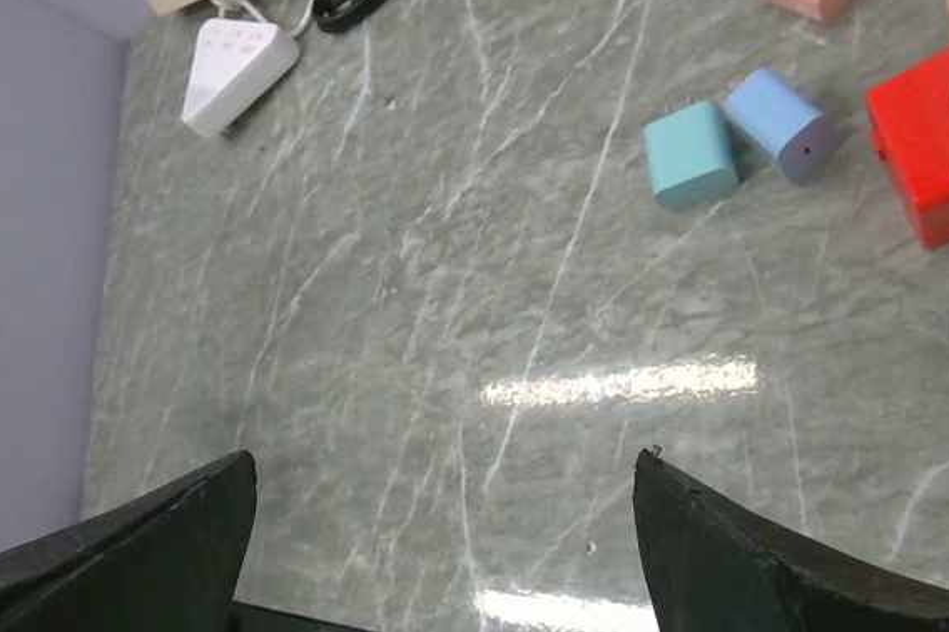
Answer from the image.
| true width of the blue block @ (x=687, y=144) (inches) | 1.6 |
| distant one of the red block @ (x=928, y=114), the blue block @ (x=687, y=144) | blue block |
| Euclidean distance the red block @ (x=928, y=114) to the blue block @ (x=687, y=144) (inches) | 4.5 |
